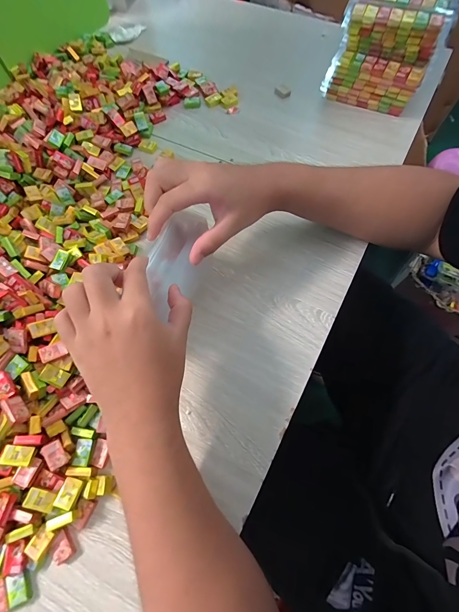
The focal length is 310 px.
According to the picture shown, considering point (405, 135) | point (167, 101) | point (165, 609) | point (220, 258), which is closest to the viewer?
point (165, 609)

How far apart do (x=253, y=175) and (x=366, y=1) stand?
38.7cm

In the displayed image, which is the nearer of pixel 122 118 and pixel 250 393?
pixel 250 393

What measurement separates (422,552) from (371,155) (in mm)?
530

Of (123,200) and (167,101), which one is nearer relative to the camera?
(123,200)

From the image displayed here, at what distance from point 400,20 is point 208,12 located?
50.4 cm

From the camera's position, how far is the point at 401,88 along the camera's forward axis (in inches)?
17.90

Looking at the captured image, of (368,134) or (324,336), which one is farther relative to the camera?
(368,134)

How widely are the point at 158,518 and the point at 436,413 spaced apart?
1.312 ft

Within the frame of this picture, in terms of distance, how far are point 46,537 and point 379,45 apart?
74.1cm

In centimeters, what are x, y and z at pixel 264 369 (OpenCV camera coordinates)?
(4.0, 7.2, 35.6)

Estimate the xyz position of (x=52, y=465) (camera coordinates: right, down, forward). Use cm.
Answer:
(-17.3, 15.5, 30.3)

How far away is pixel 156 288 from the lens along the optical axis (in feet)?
1.124

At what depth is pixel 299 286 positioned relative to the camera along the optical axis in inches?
15.44

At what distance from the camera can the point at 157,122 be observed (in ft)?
1.730

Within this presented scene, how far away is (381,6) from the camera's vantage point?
1.424ft

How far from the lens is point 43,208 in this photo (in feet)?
1.400

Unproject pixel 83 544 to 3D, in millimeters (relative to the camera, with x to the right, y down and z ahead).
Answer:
(-142, 233, 305)

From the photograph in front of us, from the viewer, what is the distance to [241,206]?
308mm

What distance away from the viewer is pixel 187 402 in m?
0.348

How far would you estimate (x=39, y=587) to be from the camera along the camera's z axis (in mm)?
293

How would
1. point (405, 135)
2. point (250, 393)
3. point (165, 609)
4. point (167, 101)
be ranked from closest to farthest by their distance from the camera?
point (165, 609) → point (250, 393) → point (405, 135) → point (167, 101)

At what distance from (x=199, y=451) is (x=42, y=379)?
0.180 m
